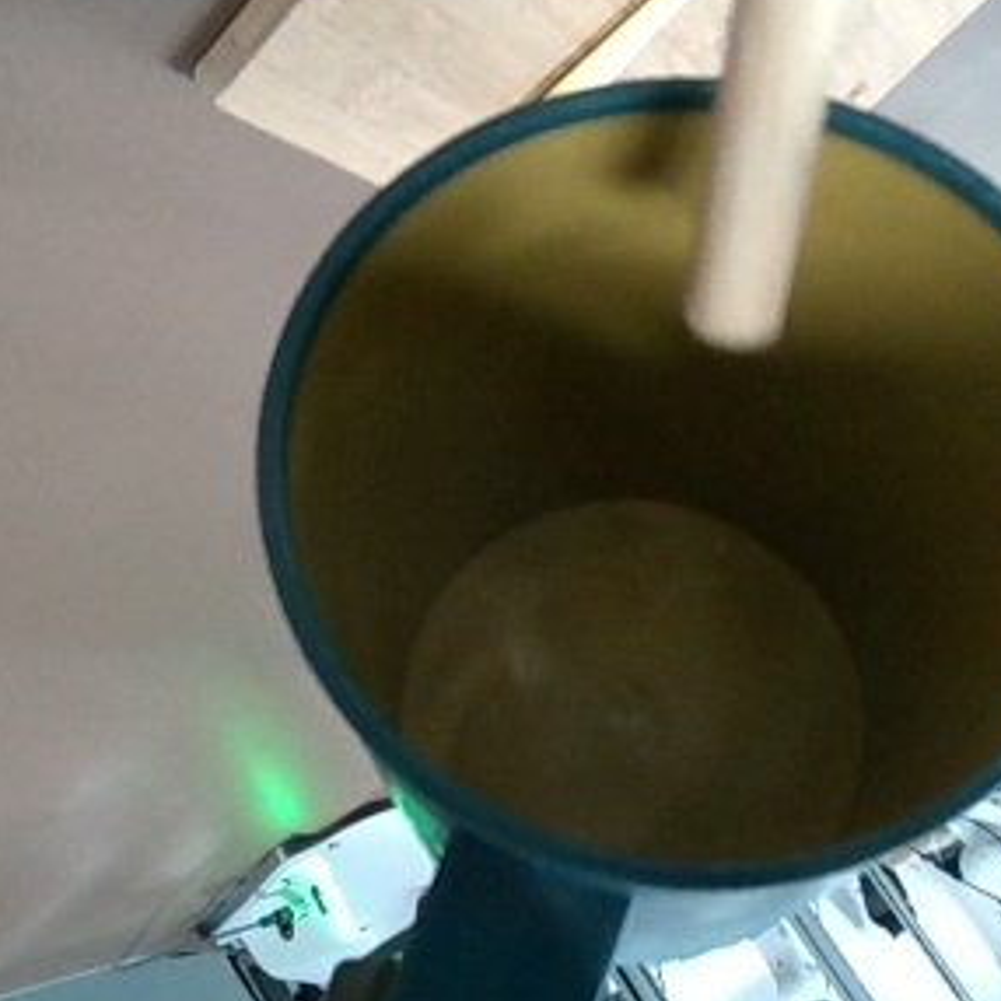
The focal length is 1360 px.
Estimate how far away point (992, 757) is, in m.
0.119
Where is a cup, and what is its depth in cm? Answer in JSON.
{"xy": [677, 624], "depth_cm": 18.5}
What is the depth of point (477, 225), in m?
0.130
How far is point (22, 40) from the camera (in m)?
0.386
